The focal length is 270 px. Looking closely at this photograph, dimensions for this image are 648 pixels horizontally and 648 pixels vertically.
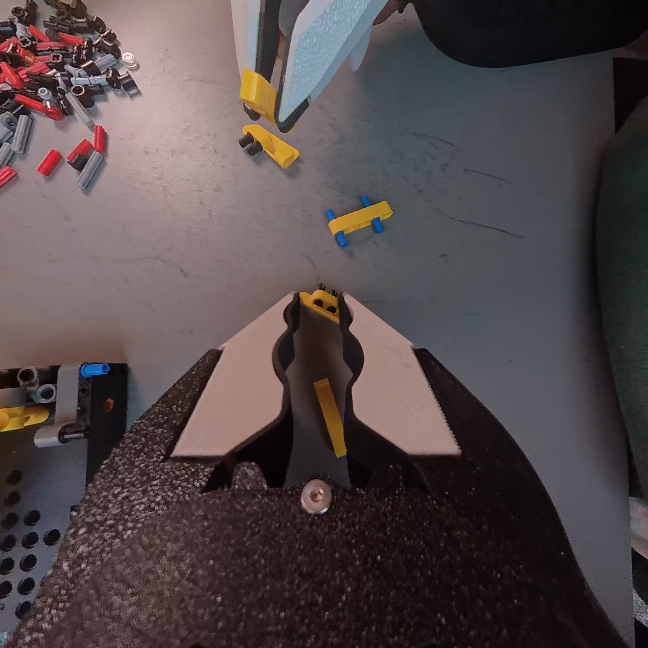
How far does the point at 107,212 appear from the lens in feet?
0.52

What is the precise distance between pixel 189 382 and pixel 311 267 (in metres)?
0.10

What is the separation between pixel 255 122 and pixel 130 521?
208 mm

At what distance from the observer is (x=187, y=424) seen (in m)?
0.07

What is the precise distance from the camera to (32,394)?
0.11 metres

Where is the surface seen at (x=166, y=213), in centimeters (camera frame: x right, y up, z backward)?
(-9.3, 6.6, -16.1)

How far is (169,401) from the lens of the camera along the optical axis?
0.248ft

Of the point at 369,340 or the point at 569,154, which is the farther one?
the point at 569,154

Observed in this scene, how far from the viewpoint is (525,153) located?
7.25 inches

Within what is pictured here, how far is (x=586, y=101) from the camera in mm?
195

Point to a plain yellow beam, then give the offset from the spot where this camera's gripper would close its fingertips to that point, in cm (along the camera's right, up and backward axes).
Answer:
(329, 417), offset (0.3, -6.3, 1.2)

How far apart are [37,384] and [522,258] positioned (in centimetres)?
25.9

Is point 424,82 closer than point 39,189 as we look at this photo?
No

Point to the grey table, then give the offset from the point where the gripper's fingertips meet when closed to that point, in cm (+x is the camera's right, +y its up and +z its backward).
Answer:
[175,245], offset (-8.6, 3.1, -0.6)

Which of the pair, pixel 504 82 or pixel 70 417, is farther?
pixel 504 82

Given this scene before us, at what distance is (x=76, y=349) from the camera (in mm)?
145

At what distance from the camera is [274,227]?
0.16m

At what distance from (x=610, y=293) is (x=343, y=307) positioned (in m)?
0.16

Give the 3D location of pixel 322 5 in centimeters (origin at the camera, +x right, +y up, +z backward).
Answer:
(0.0, 10.3, -8.8)
